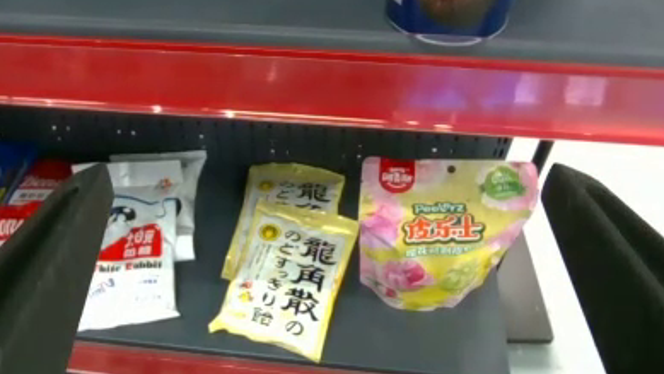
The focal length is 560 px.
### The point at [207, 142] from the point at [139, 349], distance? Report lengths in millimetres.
Roughly 304 mm.

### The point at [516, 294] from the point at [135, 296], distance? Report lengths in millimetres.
Roughly 817 mm.

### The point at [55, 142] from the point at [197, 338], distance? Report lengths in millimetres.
Roughly 385 mm.

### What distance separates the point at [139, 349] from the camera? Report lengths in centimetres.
I'd estimate 62.1 cm.

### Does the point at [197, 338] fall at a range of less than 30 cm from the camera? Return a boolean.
false

